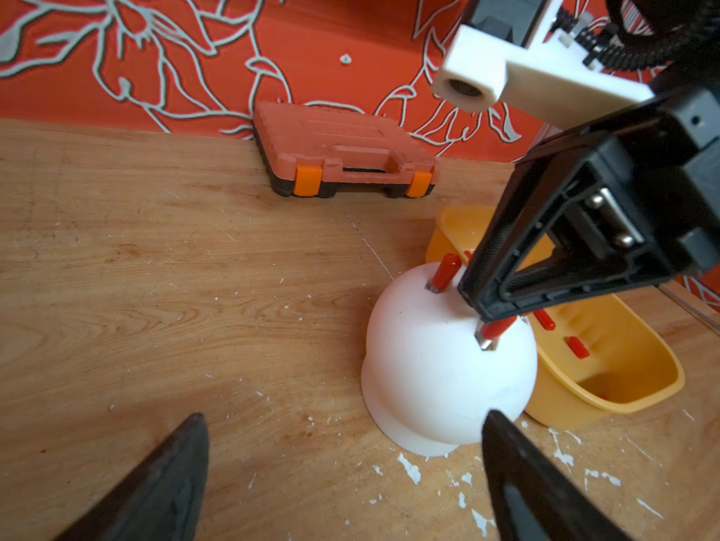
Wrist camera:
lateral gap to the orange tool case at (339, 154) ... left by 0.004 m
TCP to the orange tool case at (339, 154) along tool axis ... 0.394 m
